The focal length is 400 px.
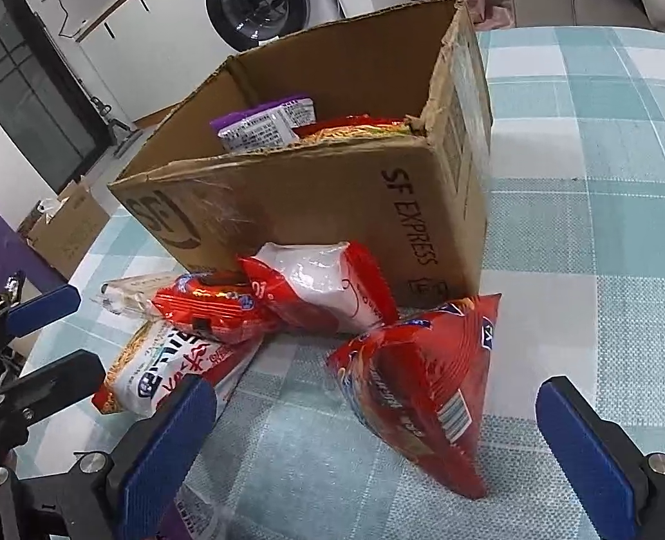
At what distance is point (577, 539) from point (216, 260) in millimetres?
250

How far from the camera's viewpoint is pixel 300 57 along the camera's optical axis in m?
0.286

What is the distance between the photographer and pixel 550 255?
199 mm

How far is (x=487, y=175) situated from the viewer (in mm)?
231

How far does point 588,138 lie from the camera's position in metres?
0.240

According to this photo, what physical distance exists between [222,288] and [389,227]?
0.097 meters

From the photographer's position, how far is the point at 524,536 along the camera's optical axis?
12.2 centimetres

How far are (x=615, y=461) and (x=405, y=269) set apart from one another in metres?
0.132

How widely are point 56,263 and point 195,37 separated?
4.974ft

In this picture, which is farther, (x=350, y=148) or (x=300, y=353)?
(x=300, y=353)

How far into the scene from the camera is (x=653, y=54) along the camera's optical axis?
275mm

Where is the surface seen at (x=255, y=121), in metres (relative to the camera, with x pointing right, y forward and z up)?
(-0.060, 0.278, 0.111)

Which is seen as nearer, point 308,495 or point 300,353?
point 308,495

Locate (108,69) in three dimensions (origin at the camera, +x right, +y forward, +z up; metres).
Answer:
(-1.813, 2.443, 1.560)

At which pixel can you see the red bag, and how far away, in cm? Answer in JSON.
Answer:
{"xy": [421, 392], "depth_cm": 11.1}

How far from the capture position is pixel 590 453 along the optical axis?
0.068m

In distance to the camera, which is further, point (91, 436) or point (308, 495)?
point (91, 436)

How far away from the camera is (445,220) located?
0.146m
